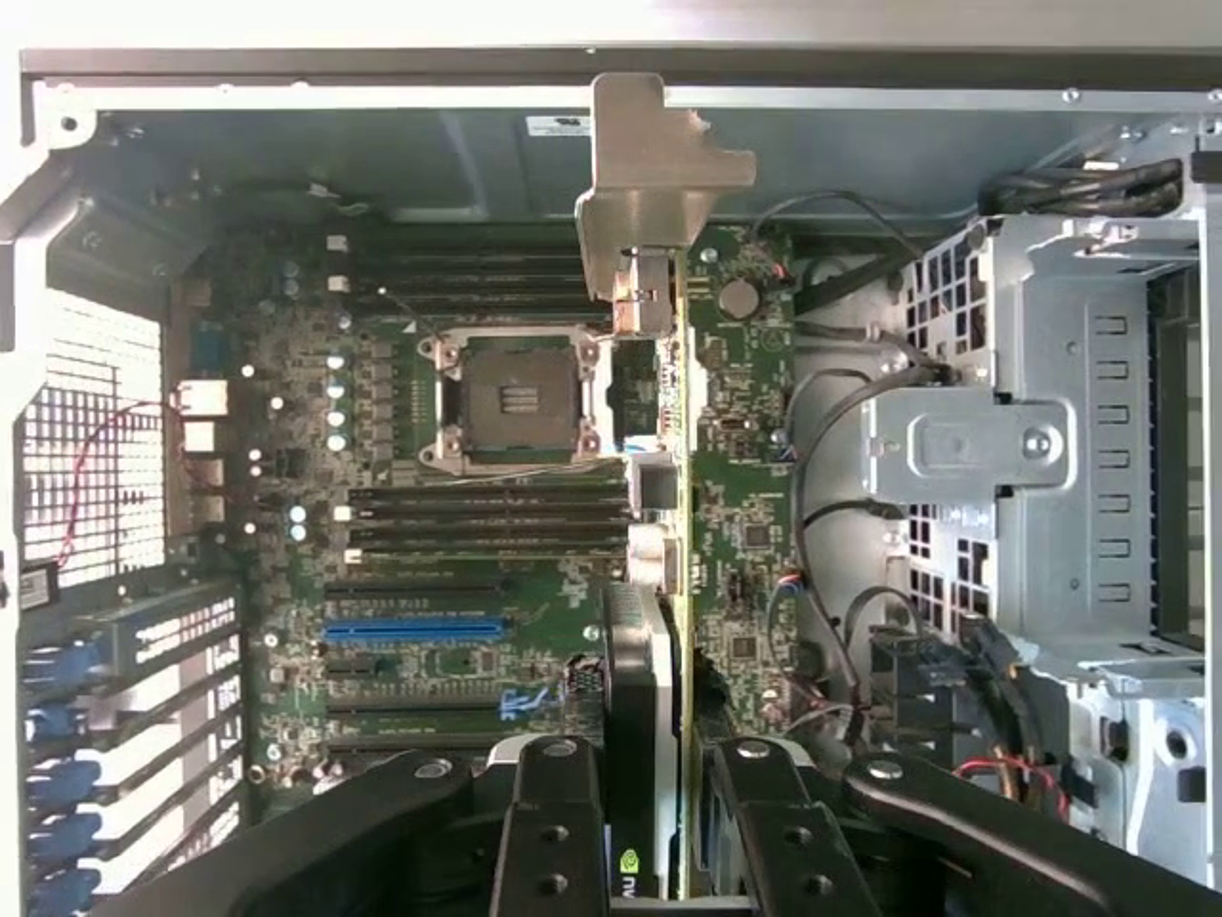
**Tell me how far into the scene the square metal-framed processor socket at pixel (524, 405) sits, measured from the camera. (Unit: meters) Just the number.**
0.387

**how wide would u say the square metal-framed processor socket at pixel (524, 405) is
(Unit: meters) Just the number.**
0.088

